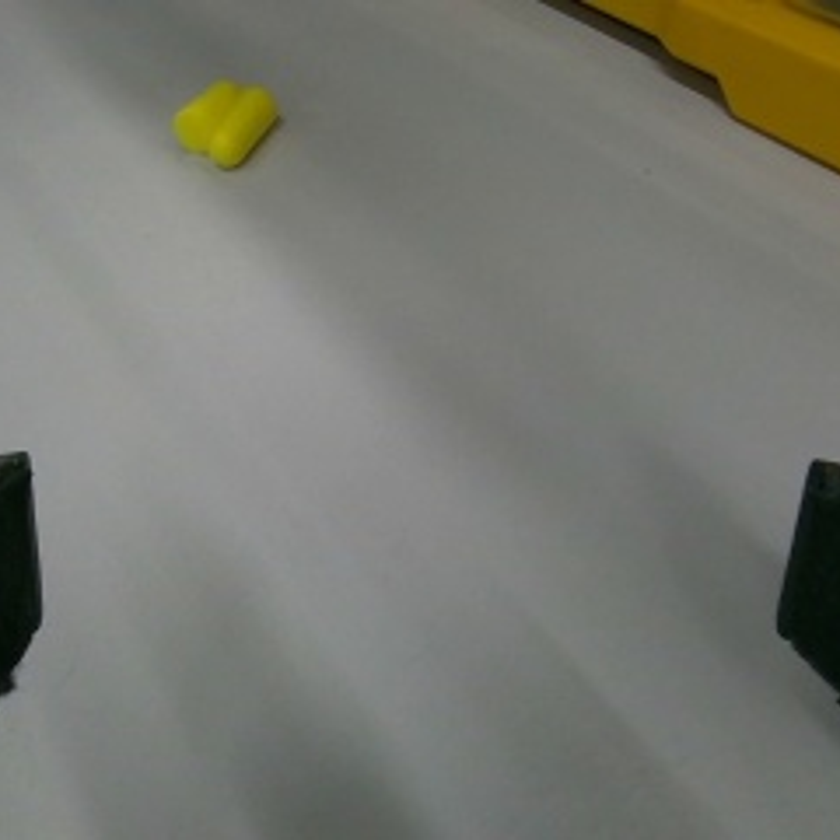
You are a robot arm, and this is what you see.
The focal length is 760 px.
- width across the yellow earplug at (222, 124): 0.024 m
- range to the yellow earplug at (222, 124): 0.213 m
